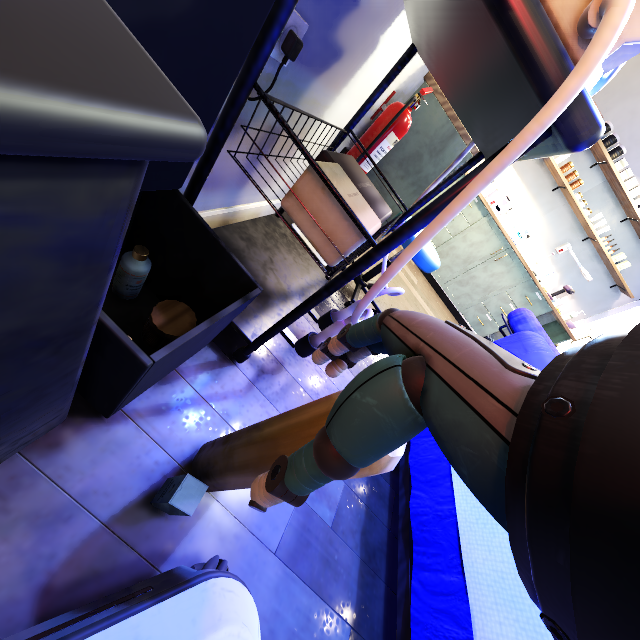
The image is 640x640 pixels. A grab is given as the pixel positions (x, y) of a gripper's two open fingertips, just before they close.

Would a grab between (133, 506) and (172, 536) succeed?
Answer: No

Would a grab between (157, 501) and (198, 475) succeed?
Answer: No

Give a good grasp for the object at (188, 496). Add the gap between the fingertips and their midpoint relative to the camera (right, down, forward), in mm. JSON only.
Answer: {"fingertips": [[184, 471], [187, 517]], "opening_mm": 79, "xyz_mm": [-261, 339, 483]}

